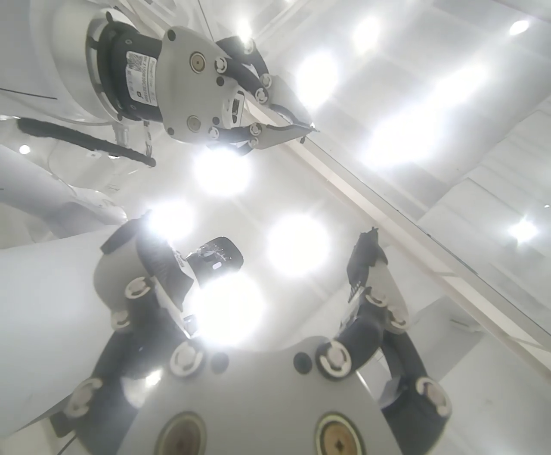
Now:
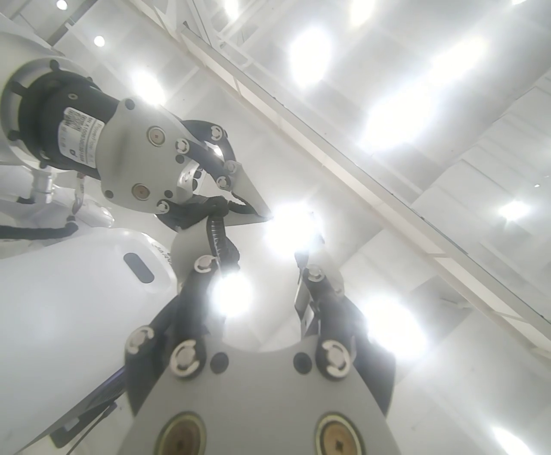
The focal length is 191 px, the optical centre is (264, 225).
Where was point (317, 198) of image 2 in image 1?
[322, 212]
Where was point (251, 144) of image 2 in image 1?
[258, 159]
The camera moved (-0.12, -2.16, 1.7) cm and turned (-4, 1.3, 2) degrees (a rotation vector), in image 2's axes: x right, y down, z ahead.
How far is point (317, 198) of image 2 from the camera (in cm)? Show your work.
Match in image 1: (322, 212)
Lens distortion: small
Corrected for the turn = (322, 212) rotated by (4, -1.3, -2) degrees = (317, 197)
Parallax in y = 197 - 198 = -1 px, too small to triangulate
Depth: about 335.6 cm
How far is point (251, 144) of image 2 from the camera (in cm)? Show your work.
Match in image 1: (258, 159)
Lens distortion: small
Corrected for the turn = (258, 159) rotated by (4, -1.3, -2) degrees = (251, 144)
Parallax in x = 251 - 251 = 0 px, too small to triangulate
Depth: about 363.2 cm
